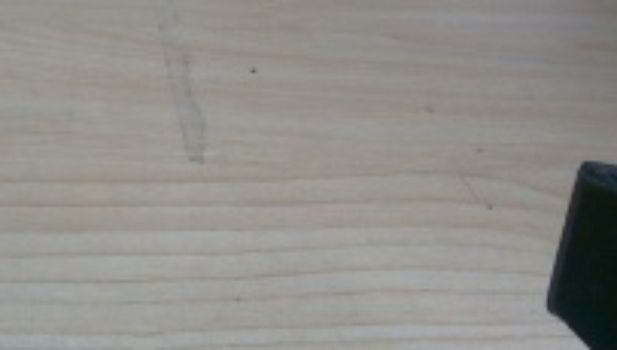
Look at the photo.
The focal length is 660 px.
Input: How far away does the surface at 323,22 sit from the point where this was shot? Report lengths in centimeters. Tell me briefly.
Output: 32.4 centimetres.
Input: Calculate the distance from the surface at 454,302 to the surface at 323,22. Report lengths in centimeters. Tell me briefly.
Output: ~17.1 centimetres
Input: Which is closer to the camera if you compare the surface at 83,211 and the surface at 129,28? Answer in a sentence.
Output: I'd say the surface at 83,211.
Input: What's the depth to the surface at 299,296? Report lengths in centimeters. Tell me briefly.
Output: Somewhere near 18.6 centimetres.
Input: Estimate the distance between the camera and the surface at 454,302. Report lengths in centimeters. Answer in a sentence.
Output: The surface at 454,302 sits about 19.7 centimetres away.
